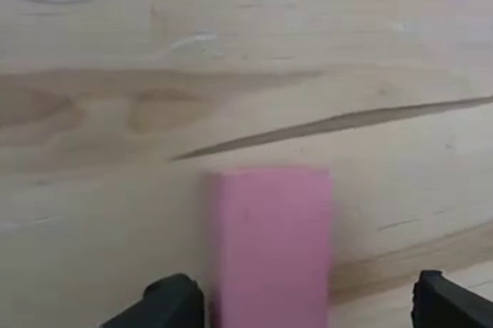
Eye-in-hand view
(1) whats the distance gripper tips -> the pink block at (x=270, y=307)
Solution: ~1.6 cm
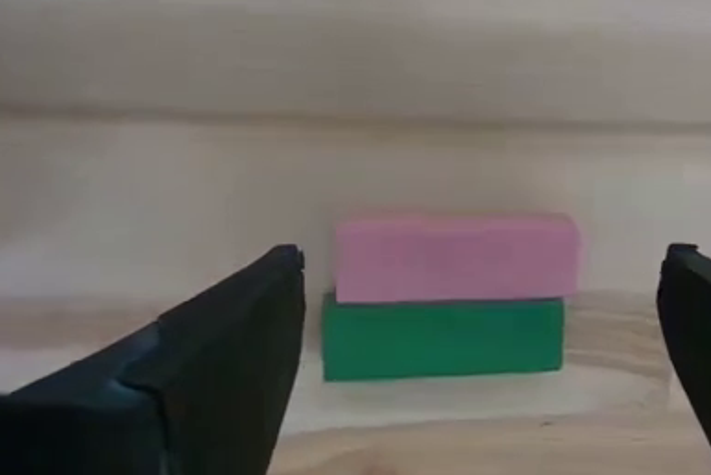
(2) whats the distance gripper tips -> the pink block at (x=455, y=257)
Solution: ~8.0 cm
